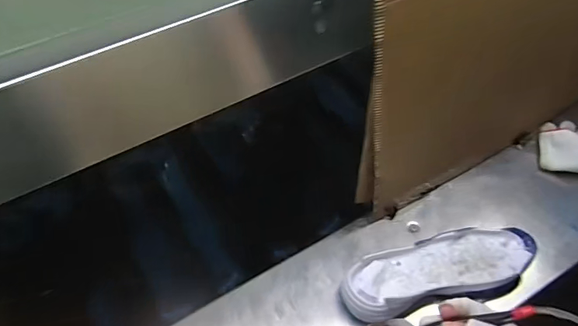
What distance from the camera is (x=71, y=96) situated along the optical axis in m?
0.77

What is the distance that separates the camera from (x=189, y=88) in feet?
2.56

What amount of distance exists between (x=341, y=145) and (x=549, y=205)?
0.35m

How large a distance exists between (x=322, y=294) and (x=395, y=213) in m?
0.19

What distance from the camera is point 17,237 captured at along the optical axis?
76.2 cm

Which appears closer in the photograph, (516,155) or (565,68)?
(516,155)

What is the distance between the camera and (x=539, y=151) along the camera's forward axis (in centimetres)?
78.5

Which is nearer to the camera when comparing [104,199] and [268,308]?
[268,308]

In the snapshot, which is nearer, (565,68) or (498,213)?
(498,213)

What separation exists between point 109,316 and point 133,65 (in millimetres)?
412

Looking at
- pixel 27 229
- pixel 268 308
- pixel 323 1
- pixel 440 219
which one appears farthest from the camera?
pixel 27 229

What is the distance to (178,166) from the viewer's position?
882 millimetres

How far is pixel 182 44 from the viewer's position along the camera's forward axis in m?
0.76

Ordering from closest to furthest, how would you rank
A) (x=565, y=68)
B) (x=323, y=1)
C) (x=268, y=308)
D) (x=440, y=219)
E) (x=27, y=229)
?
1. (x=323, y=1)
2. (x=268, y=308)
3. (x=440, y=219)
4. (x=27, y=229)
5. (x=565, y=68)

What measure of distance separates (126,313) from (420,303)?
44.6cm

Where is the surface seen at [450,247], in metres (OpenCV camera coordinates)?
(0.243, 0.126, 0.658)

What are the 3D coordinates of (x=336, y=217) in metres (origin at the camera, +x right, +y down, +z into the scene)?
(0.082, 0.093, 0.751)

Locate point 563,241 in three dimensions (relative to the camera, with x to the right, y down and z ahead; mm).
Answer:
(429, 122, 675)

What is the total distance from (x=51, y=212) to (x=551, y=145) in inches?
35.89

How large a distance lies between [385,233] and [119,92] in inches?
20.17

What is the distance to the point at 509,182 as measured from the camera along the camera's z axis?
29.61 inches

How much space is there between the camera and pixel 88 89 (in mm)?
771

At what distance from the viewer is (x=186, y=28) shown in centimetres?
74.9
